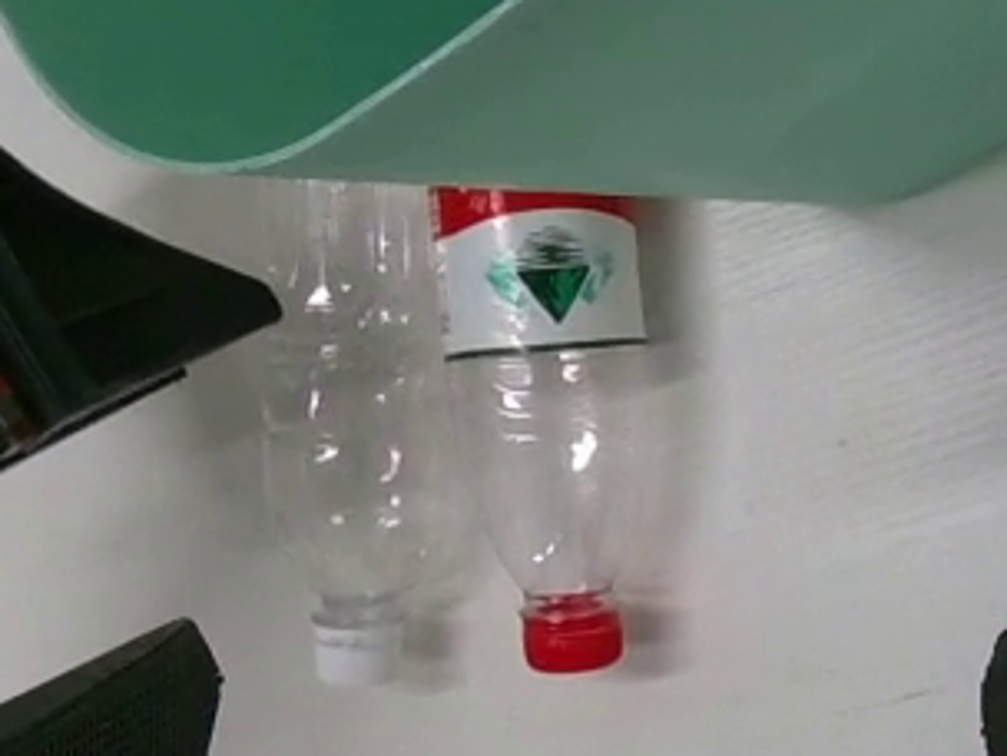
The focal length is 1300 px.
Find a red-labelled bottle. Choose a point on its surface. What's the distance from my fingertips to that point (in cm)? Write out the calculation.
Where the fingertips would meet: at (595, 648), depth ≈ 14.9 cm
Red-labelled bottle: at (541, 270), depth ≈ 38.2 cm
Ahead = object depth - fingertip depth = 38.2 - 14.9 = 23.3 cm
Right of the fingertips ≈ -2.6 cm
Down from the fingertips ≈ -8.5 cm
Total distance = sqrt(ahead^2 + right^2 + down^2) = sqrt(23.3^2 + (-2.6)^2 + (-8.5)^2) = 24.9 cm
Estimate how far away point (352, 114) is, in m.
0.16
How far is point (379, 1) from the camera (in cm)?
26.1
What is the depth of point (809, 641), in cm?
41.7
